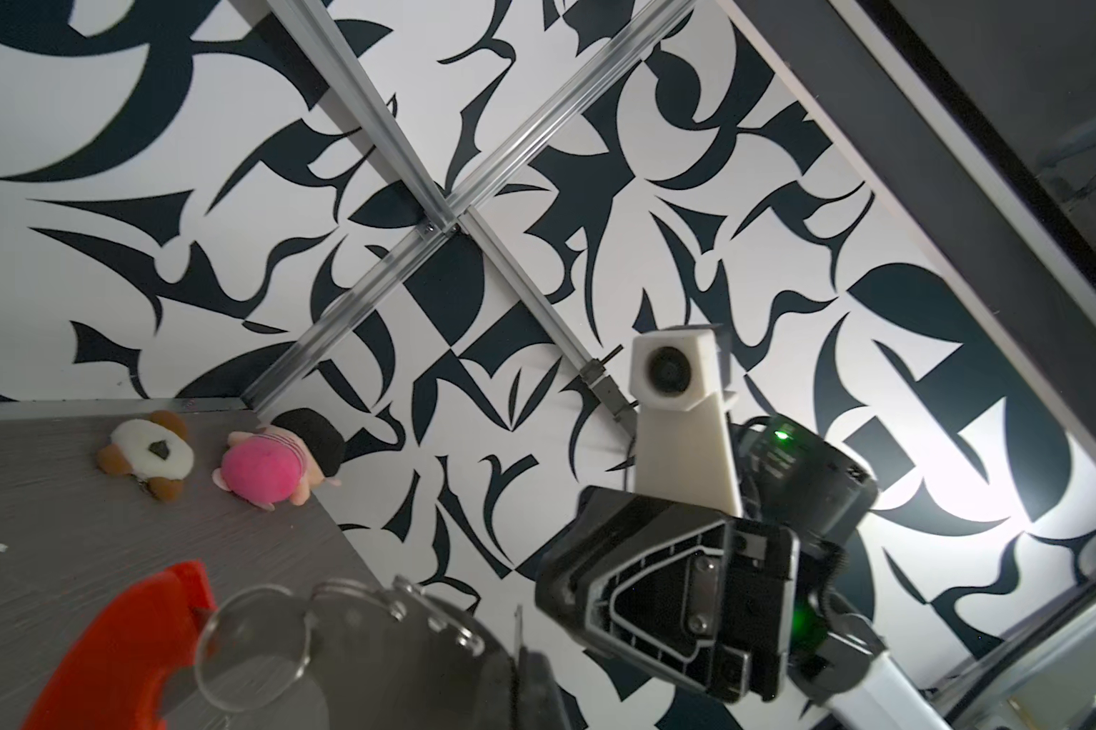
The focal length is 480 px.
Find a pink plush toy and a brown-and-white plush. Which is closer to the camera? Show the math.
Pink plush toy: at (268, 471), depth ~ 60.0 cm
Brown-and-white plush: at (149, 451), depth ~ 49.2 cm
Depths: 49.2 < 60.0
Closer: brown-and-white plush
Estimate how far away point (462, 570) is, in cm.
79.9
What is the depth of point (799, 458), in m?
0.250
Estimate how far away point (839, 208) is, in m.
0.725
